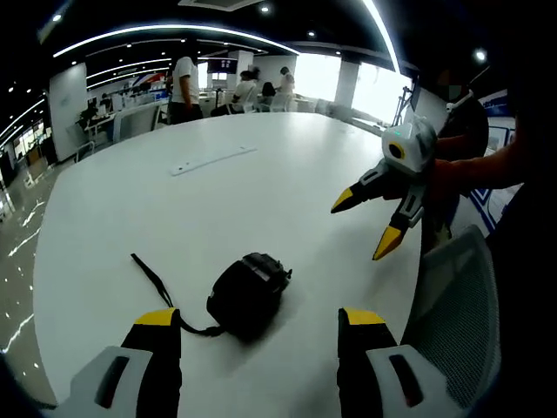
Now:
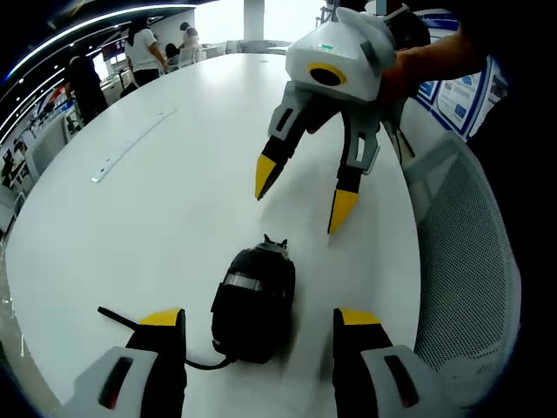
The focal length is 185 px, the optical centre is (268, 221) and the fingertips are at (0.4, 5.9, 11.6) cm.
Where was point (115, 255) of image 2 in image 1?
[166, 229]
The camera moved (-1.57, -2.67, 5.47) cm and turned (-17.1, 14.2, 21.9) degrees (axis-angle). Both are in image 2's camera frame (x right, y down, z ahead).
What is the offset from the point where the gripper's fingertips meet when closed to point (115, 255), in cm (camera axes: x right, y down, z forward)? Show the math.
In image 1: (166, 229)
Lens distortion: too large to triangulate
Depth ≈ 20.1 cm
Right of the camera ≈ -22.7 cm
Down from the camera ≈ 5.1 cm
Offset = (right, down, depth) - fingertips = (-22.7, 5.1, 20.1) - (0.4, 5.9, 11.6) = (-23.1, -0.8, 8.5) cm
Would closing now pinch that exact spot? no
